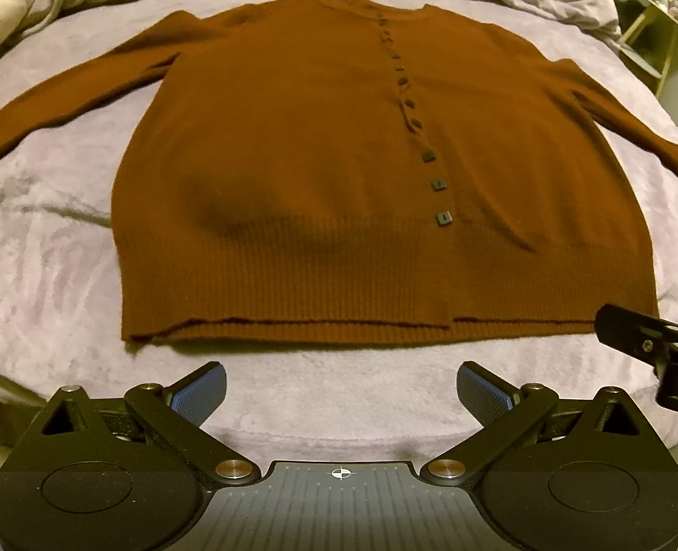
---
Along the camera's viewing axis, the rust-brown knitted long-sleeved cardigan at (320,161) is 0.247 meters out.
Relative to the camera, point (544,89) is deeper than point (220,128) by 0.096 meters.
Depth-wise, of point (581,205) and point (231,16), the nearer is point (581,205).
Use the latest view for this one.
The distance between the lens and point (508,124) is 0.301 meters.
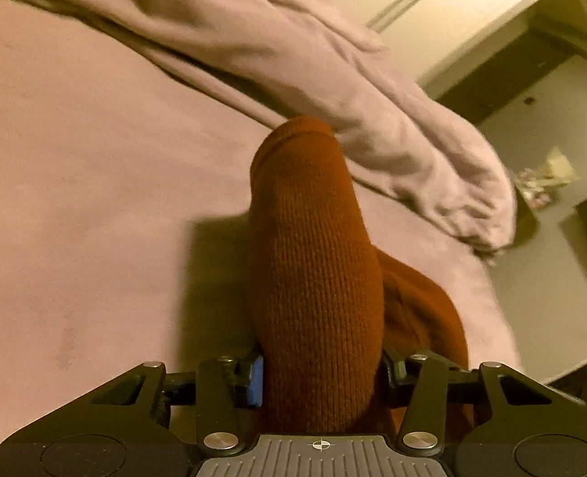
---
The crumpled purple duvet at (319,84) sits 0.419 meters from the camera.
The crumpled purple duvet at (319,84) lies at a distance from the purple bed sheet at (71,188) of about 0.338 meters.
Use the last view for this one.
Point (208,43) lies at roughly 0.349 meters from the camera.
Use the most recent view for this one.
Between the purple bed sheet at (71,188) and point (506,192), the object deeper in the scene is point (506,192).
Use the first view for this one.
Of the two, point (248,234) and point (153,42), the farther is point (153,42).
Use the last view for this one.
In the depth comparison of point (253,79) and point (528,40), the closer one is point (253,79).
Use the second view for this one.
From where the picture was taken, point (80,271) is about 0.172 meters away.
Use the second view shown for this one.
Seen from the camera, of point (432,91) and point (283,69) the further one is point (432,91).
